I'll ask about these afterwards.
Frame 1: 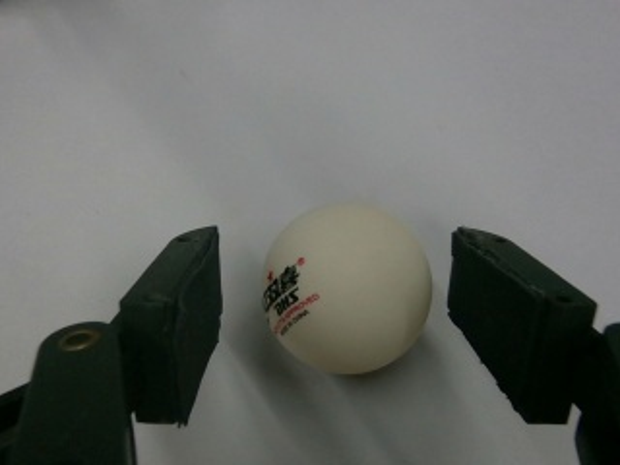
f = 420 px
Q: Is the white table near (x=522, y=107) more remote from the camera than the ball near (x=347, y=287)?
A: Yes.
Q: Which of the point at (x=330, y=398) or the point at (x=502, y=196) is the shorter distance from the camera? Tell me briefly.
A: The point at (x=330, y=398), I think.
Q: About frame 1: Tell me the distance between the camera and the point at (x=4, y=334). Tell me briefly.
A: Close to 4.2 inches.
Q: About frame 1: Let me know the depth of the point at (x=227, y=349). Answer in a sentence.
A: It's about 4.3 inches away.
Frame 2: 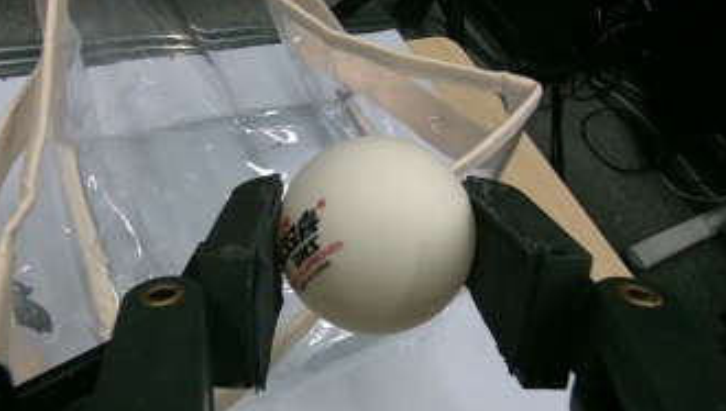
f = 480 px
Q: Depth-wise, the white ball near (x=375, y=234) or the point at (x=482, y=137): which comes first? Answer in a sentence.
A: That would be the white ball near (x=375, y=234).
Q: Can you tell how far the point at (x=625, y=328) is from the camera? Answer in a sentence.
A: It's about 2.5 inches away.
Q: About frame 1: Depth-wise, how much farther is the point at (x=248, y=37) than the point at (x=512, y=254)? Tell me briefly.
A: Just about 2.9 inches.
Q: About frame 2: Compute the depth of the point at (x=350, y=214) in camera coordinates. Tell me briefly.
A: Approximately 3.3 inches.
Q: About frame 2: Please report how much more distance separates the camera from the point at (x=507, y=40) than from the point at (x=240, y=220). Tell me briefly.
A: About 59.1 inches further away.
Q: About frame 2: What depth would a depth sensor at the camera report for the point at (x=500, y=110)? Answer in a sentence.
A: It's about 21.1 inches away.
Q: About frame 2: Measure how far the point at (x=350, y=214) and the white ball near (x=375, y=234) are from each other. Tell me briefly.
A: Looks like 0.2 inches.
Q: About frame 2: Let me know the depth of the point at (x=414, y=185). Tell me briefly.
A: 3.5 inches, roughly.
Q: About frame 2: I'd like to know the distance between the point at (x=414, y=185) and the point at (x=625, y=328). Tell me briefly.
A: approx 1.6 inches
